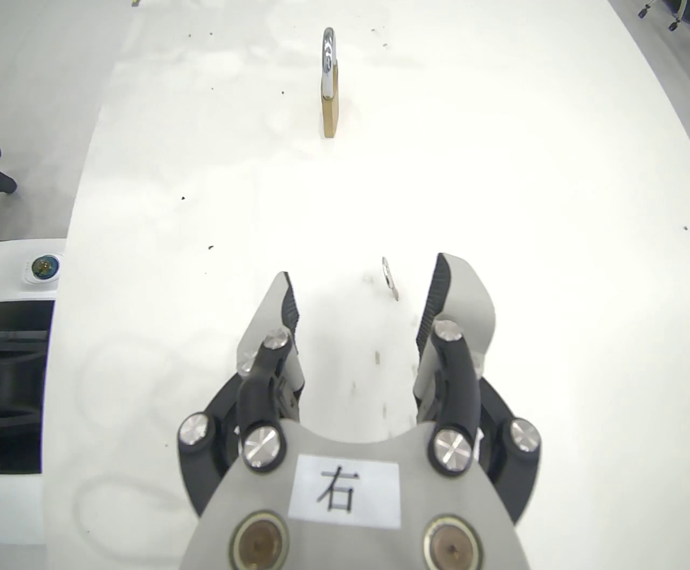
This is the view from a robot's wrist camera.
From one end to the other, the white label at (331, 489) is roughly 0.9 in.
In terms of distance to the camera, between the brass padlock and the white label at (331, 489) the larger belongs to the brass padlock.
